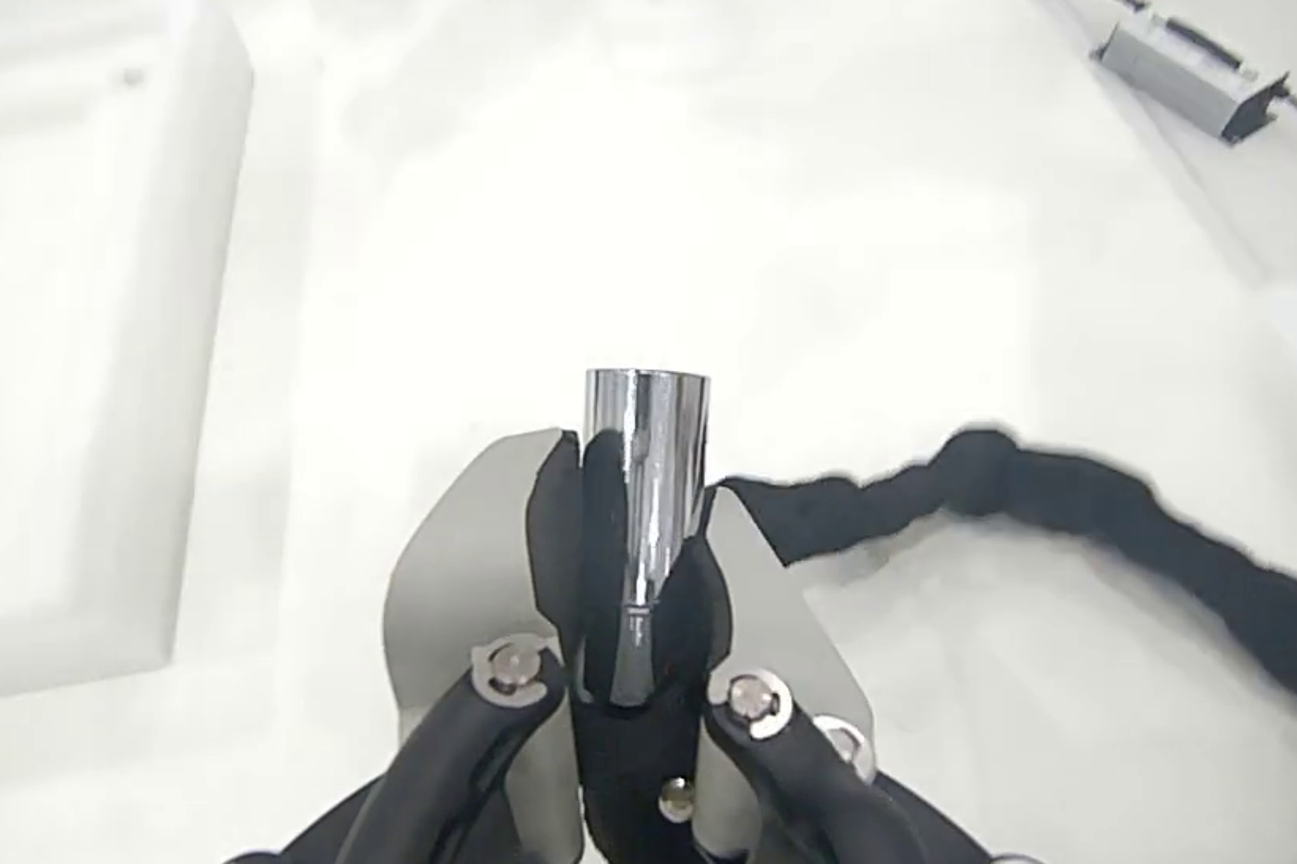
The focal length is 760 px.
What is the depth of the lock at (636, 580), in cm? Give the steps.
Physical size ≈ 5.3 cm
Edge pixels: (629, 707), (648, 371)
Apparent size = √((648 − 629)² + (707 − 371)²) = 337 px
Depth = focal length × physical size / apparent size = 760 × 5.3 / 337 = 12.0 cm
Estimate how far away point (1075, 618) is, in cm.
20.7
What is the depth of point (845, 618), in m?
0.211
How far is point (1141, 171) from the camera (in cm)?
28.9
